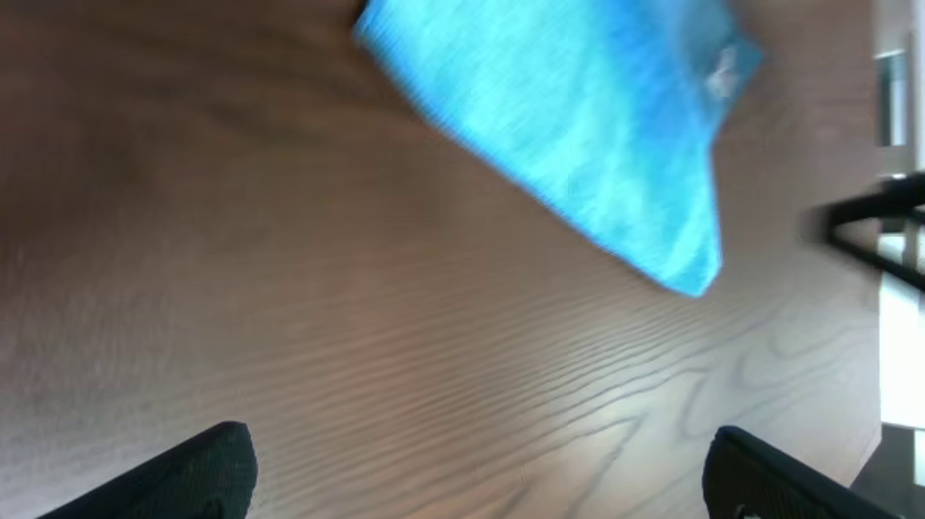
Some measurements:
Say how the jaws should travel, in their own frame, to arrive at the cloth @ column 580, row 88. Right by 59 millimetres, up by 45 millimetres, forward by 217 millimetres.
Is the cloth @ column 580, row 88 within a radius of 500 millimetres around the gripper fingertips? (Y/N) Y.
